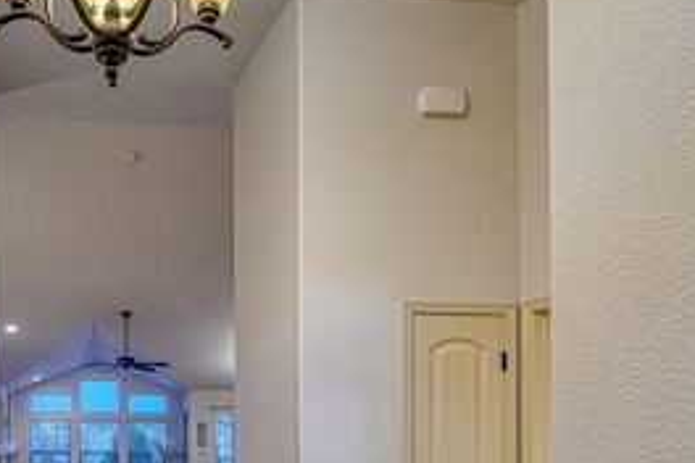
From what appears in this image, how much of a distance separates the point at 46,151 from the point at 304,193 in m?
3.29

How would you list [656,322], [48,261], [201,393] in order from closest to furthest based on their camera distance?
[656,322]
[48,261]
[201,393]

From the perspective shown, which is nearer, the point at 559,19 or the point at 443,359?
the point at 559,19

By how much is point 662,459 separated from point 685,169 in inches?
17.1

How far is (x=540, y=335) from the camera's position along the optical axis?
3976 millimetres

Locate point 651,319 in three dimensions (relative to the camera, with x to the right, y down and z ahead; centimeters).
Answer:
(46, 15, 129)

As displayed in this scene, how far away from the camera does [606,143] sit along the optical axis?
1451 millimetres

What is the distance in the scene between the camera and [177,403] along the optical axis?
15.4 m

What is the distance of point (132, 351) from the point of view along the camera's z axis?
11.9 metres

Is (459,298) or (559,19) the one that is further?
(459,298)

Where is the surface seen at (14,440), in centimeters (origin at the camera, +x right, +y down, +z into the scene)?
(-678, 424, 1386)

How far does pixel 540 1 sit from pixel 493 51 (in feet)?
0.95

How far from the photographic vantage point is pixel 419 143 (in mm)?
3982

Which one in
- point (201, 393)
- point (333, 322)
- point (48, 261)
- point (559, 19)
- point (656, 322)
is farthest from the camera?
point (201, 393)

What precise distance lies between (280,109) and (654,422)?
10.2 feet

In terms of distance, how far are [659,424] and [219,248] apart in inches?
277

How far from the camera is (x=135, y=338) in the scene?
1109 cm

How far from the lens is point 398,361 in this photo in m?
3.71

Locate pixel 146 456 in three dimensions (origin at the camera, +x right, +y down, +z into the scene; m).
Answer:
(-4.24, 4.77, 14.91)

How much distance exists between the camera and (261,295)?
4.29 metres

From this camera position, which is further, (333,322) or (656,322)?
(333,322)

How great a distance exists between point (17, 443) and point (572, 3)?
14801 mm

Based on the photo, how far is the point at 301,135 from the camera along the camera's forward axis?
378 centimetres
